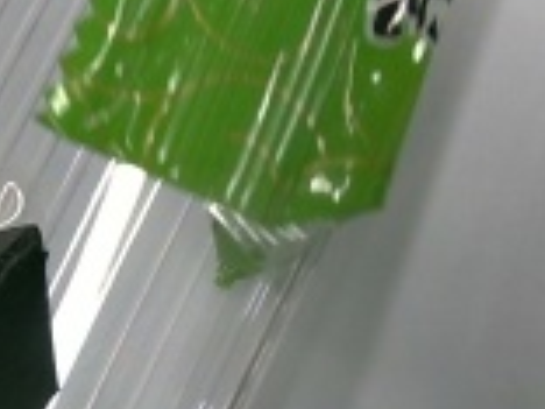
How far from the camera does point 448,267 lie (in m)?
0.207

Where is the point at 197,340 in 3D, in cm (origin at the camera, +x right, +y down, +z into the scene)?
(-2.0, 3.6, 20.1)

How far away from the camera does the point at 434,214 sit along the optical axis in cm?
20.9

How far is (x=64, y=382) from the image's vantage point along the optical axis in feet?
0.650

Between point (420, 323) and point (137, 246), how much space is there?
0.259 ft

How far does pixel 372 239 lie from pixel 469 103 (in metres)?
0.048

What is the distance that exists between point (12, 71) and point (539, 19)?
0.150 metres

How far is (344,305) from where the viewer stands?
204 millimetres

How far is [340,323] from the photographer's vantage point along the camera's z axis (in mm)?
204

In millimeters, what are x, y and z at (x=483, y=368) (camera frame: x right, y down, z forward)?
(58, 45, 205)

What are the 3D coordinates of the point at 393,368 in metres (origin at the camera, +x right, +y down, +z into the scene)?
(0.033, 0.044, 0.203)

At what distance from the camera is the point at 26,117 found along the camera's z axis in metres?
0.209

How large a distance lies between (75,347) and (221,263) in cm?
4.4

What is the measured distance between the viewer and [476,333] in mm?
206

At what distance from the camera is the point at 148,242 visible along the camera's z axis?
0.203 metres

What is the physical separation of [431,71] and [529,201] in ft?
0.149

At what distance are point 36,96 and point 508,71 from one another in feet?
0.433

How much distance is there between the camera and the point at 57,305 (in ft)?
0.659
